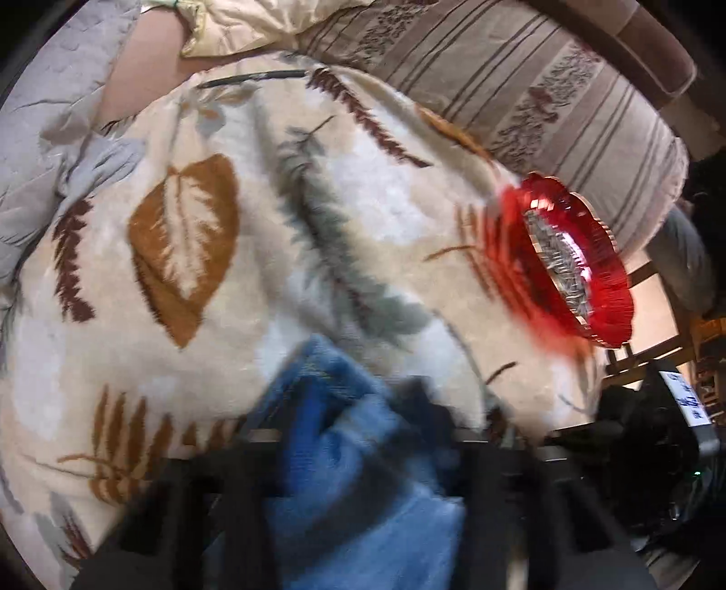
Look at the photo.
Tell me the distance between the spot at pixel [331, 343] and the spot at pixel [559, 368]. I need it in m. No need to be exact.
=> 0.20 m
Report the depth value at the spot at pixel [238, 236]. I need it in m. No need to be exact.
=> 0.17 m
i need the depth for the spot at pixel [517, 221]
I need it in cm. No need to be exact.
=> 22 cm
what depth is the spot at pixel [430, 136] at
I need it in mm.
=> 254 mm
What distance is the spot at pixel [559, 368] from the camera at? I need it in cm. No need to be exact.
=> 20 cm
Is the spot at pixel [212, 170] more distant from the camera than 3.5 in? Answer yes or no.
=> yes
